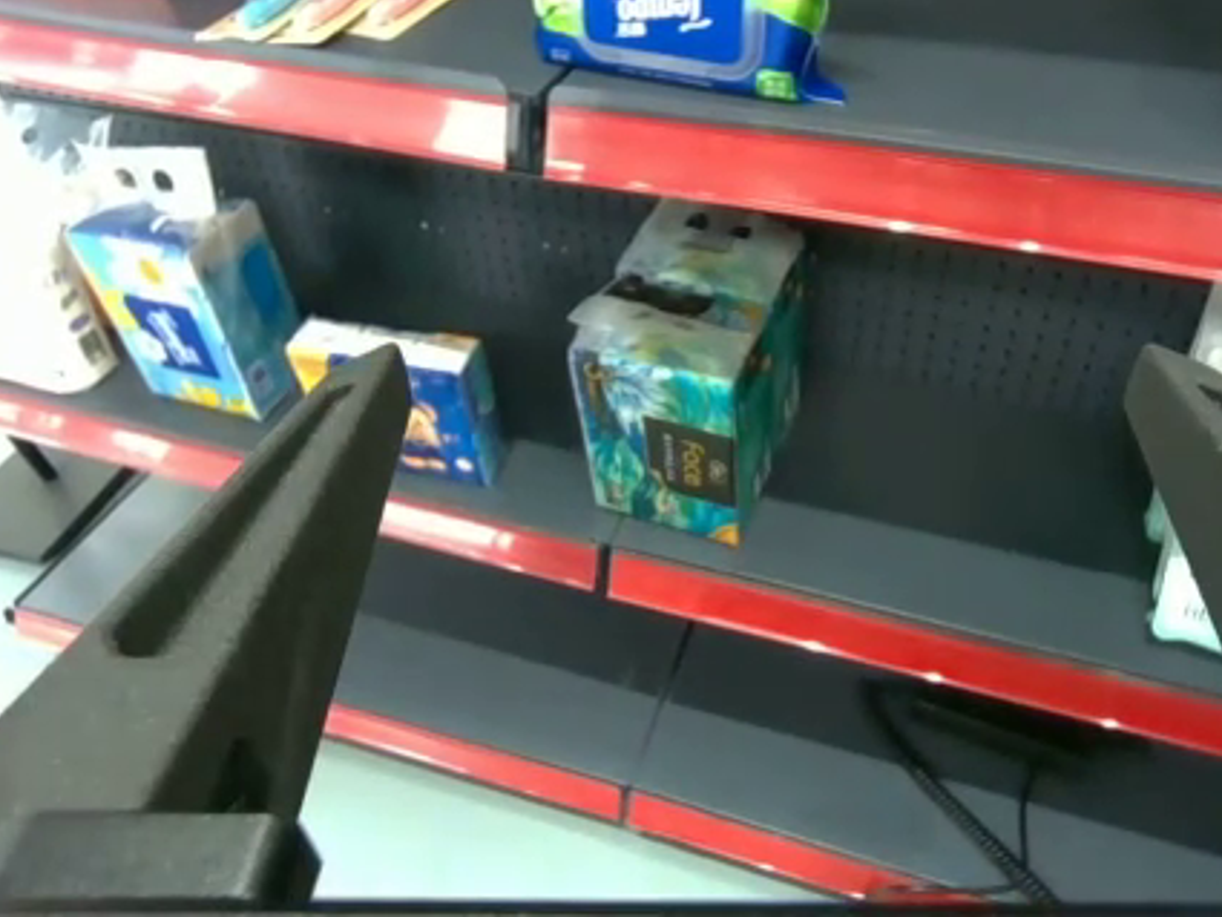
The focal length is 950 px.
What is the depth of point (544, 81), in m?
0.520
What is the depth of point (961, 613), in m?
0.716
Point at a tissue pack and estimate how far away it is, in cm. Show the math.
Location: (182, 274)
Opposite edges: (157, 211), (236, 412)
Size in pixels = sqrt((236 - 157)**2 + (412 - 211)**2) = 216 px
Real size ~ 17.7 cm
Depth = focal length * real size / size in pixels = 950 * 17.7 / 216 = 77.8 cm
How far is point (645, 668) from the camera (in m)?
1.030
